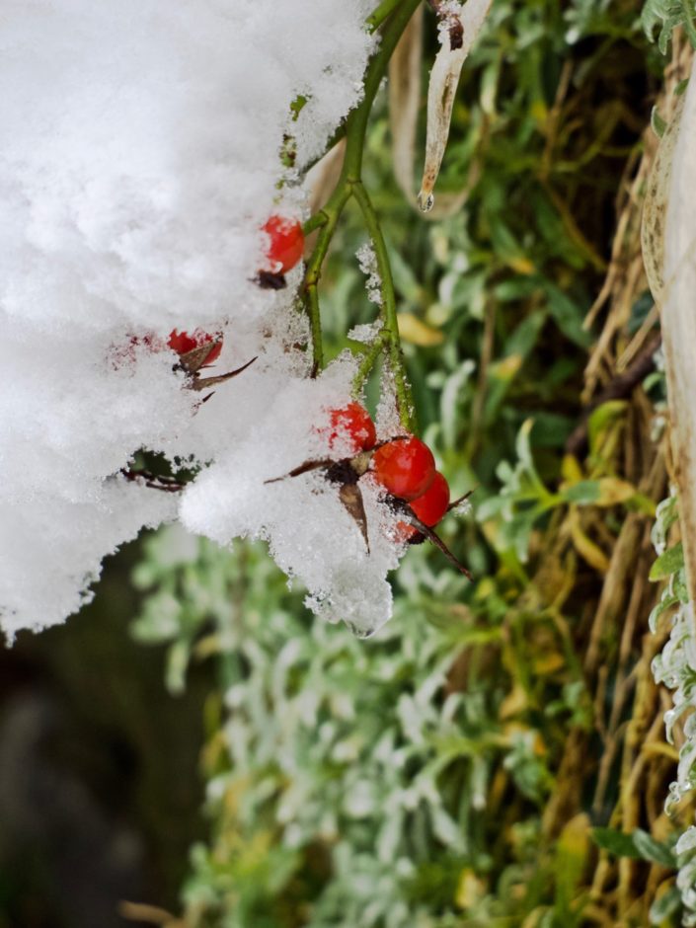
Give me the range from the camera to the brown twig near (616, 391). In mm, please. It's roughly 316 millimetres from the lens.
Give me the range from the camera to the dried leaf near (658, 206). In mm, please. It's roughly 213 millimetres from the lens.
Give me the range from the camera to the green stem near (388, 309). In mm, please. It's roughly 223 millimetres from the lens.
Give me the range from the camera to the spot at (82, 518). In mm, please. It's roughly 236 millimetres from the lens.
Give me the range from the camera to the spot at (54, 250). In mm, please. It's roughly 204 millimetres from the lens.
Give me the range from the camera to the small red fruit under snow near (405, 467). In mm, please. It's roughly 212 millimetres from the lens.
